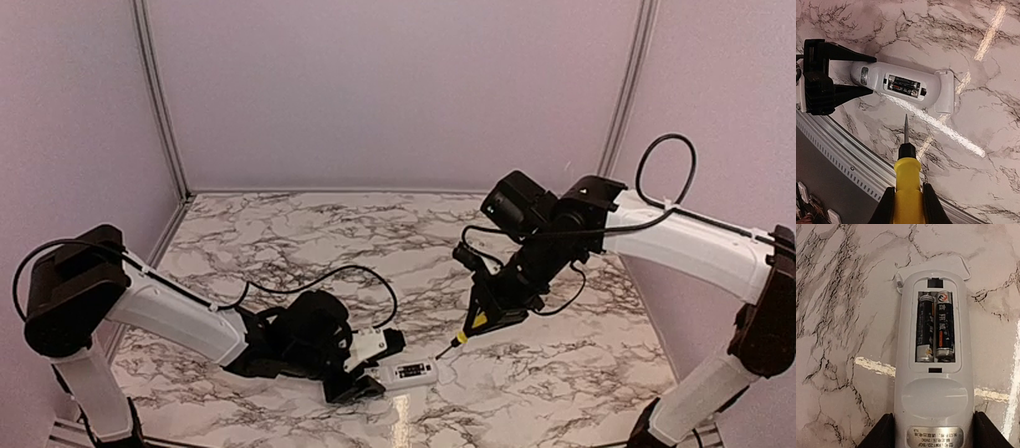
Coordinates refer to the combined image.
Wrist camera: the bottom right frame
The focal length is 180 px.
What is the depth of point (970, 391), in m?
0.089
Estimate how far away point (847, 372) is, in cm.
12.1
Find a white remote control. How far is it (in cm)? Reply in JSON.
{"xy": [933, 397], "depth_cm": 8.4}
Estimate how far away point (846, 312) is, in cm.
13.9
